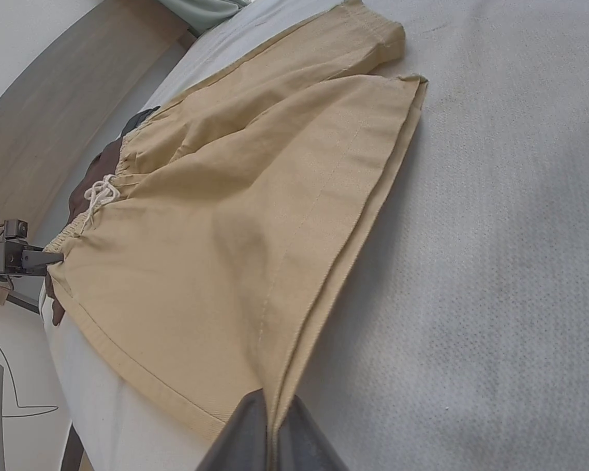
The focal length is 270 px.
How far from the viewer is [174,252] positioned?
0.209 meters

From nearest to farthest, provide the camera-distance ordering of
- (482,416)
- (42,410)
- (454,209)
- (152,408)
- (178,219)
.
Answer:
(482,416), (454,209), (152,408), (178,219), (42,410)

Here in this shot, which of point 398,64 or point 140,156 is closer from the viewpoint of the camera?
point 398,64

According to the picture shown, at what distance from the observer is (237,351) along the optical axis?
0.431ft

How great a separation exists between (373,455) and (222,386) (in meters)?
0.081

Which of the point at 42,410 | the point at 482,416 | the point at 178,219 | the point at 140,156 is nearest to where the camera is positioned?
the point at 482,416

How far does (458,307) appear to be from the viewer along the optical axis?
92 mm

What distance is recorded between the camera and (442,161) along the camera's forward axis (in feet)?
0.408

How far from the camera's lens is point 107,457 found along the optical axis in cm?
14.8

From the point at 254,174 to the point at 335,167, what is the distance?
0.077m

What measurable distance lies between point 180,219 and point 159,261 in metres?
0.043

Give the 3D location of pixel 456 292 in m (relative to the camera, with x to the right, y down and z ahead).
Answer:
(0.063, 0.021, 0.095)

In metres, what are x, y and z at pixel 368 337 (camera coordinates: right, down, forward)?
(0.031, 0.042, 0.105)

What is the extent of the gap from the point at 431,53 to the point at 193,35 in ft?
4.889

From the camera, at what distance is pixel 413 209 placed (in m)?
0.122

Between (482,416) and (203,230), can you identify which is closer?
(482,416)

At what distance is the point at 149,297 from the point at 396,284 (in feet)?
0.600

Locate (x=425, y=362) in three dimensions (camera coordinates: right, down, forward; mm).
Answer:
(50, 46, 89)

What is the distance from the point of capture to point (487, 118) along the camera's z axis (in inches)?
4.71

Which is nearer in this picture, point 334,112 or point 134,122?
point 334,112

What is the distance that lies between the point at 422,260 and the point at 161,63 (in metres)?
1.408

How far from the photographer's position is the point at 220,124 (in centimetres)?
24.0

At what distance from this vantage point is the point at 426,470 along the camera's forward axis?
68 mm
